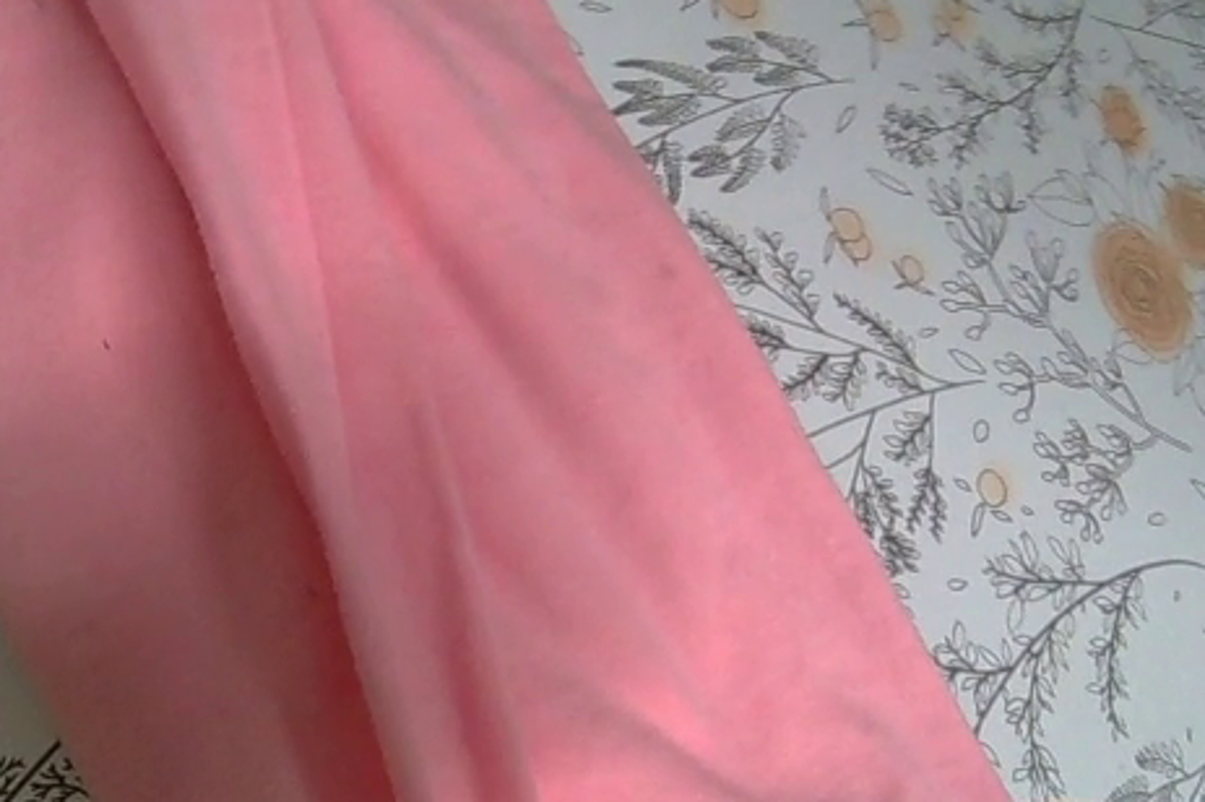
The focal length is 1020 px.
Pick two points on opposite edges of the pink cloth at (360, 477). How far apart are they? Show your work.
True size ≈ 13.8 cm
Edges: (27, 663), (712, 283)
Size in pixels = √((712 - 27)² + (663 - 283)²) = 783 px
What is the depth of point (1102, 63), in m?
0.298
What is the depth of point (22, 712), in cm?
14.1
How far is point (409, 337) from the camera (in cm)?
16.8
